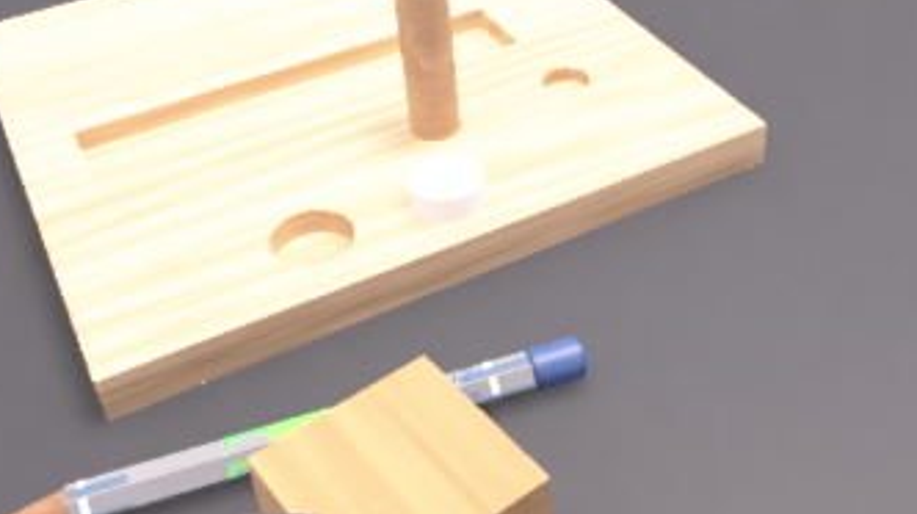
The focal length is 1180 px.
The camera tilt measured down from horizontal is 41 degrees.
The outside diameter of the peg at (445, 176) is 1.8cm.
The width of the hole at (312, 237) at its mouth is 2.1cm.
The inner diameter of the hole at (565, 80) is 1.4cm.
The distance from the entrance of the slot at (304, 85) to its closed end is 0.7cm.
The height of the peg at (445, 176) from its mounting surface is 0.8cm.
